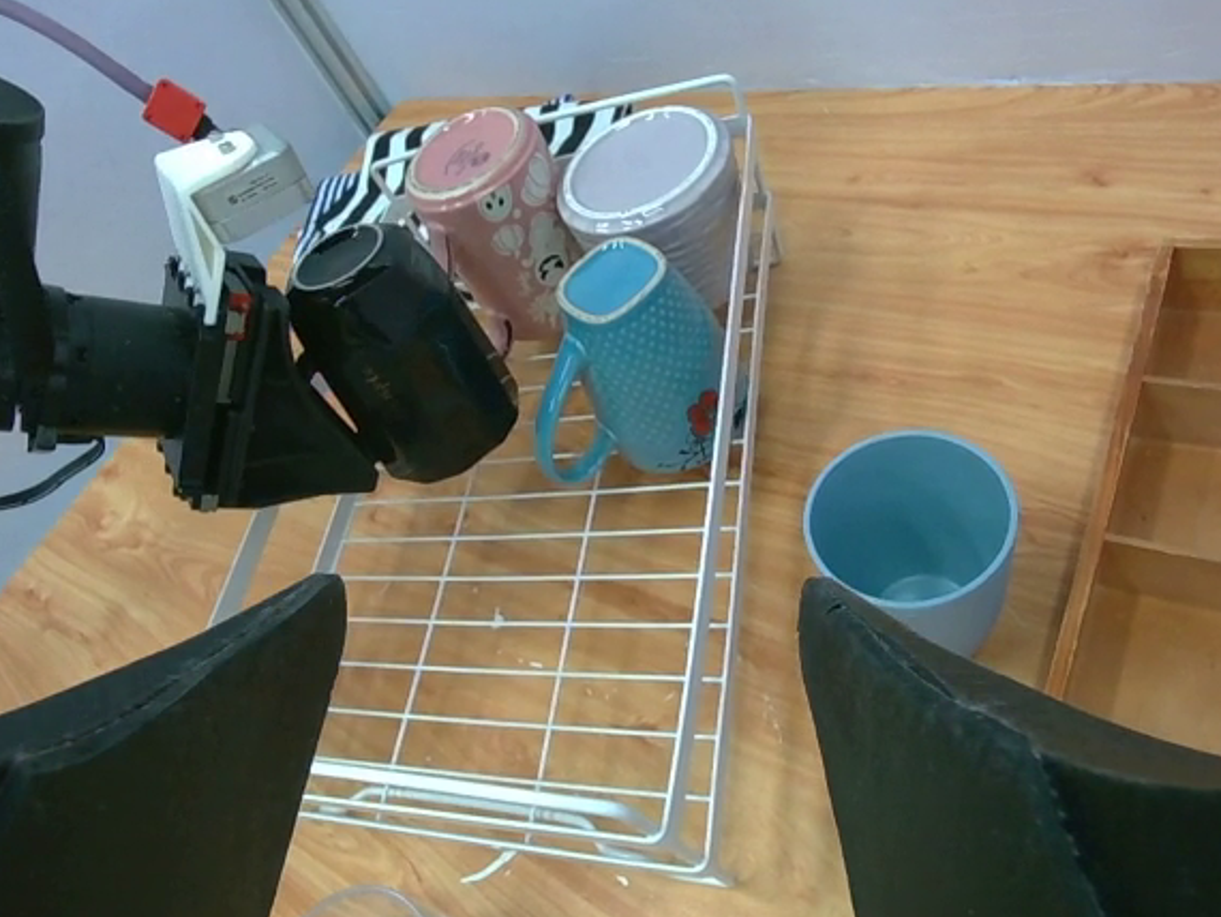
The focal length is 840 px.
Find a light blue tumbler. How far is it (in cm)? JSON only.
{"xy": [913, 517], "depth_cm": 37.7}
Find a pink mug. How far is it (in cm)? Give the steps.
Pixel: (478, 183)
Edges: (462, 116), (526, 336)
Apparent span = sqrt((526 - 462)^2 + (336 - 116)^2) = 229 px
Real span ≈ 13.4 cm
Distance = focal length * real span / apparent span = 840 * 13.4 / 229 = 49.2 cm
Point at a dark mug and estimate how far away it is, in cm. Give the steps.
Pixel: (384, 324)
Edges: (325, 241), (475, 463)
Apparent span = sqrt((475 - 325)^2 + (463 - 241)^2) = 268 px
Real span ≈ 12.5 cm
Distance = focal length * real span / apparent span = 840 * 12.5 / 268 = 39.2 cm
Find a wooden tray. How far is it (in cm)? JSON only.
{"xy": [1179, 622], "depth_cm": 35.5}
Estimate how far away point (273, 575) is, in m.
0.571
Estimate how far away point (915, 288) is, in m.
0.509
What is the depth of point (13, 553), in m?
0.753
